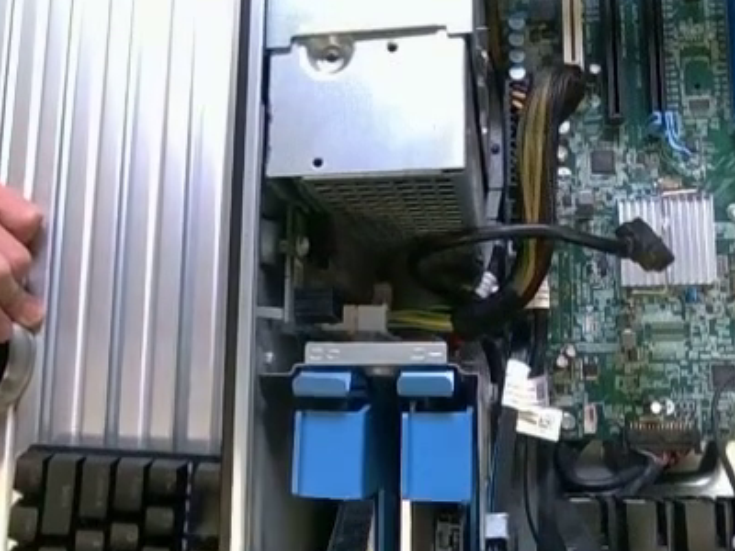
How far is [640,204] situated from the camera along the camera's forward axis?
338 millimetres

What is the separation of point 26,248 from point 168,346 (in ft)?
0.310

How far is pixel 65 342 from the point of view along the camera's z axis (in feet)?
1.360

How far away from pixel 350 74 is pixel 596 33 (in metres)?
0.189

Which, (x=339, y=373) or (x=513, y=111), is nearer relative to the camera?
(x=339, y=373)

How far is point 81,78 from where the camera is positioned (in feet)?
1.457

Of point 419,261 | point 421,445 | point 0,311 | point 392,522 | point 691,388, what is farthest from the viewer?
point 0,311

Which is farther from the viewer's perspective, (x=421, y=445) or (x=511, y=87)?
(x=511, y=87)

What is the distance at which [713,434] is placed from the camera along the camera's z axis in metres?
0.304

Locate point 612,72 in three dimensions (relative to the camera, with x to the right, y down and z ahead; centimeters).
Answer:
(11.9, -9.8, 35.1)

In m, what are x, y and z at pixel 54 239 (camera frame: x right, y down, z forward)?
(-0.181, -0.020, 0.429)

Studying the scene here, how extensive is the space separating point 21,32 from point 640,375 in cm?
41.1

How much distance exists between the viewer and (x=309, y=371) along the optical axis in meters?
0.221

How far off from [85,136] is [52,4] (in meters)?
0.089

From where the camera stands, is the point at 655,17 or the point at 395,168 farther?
the point at 655,17

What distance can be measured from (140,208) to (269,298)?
21.4cm

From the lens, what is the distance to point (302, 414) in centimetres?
21.9

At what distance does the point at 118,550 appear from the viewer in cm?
34.8

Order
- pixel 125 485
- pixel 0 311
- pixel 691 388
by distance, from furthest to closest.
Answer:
pixel 0 311 → pixel 125 485 → pixel 691 388

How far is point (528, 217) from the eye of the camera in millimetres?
276

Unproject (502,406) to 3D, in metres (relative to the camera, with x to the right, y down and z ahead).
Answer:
(0.053, 0.052, 0.279)

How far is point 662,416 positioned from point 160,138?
31.0 cm

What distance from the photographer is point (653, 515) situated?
0.820 feet
